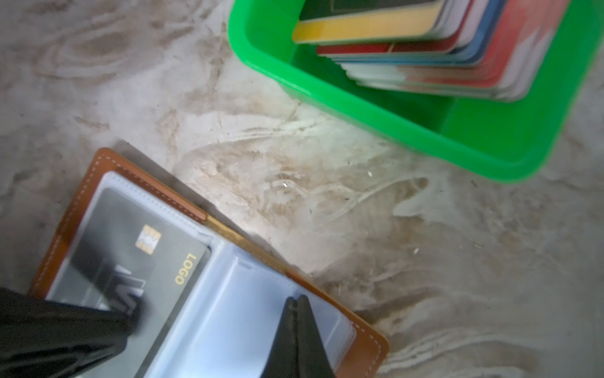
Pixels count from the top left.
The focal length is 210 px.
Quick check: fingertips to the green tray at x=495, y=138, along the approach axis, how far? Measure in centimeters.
0.6 cm.
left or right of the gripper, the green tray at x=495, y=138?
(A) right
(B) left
(A)
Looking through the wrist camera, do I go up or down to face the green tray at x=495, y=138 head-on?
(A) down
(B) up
(B)
